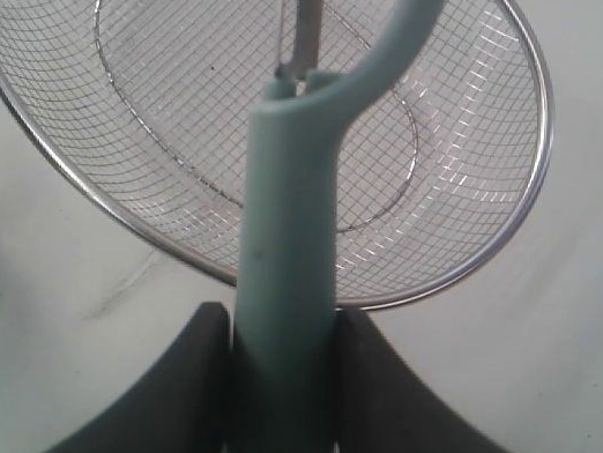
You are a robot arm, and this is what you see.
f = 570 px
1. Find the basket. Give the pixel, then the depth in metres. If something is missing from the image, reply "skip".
x=65, y=169, 0.243 meters
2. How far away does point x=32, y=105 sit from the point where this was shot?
Approximately 0.265 meters.
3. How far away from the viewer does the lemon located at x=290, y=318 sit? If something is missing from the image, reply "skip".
skip
